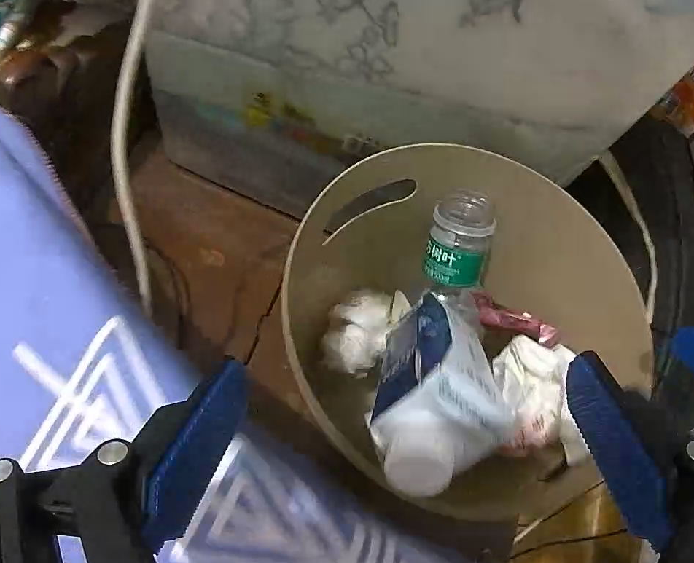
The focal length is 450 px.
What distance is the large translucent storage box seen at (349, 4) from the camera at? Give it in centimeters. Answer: 22 centimetres
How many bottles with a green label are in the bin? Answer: There is one bottle with a green label.
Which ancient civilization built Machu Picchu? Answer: The Inca
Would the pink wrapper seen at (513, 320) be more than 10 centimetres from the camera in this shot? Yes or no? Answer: Yes
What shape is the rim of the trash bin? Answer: The rim is round.
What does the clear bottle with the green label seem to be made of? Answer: It seems to be made of clear plastic.
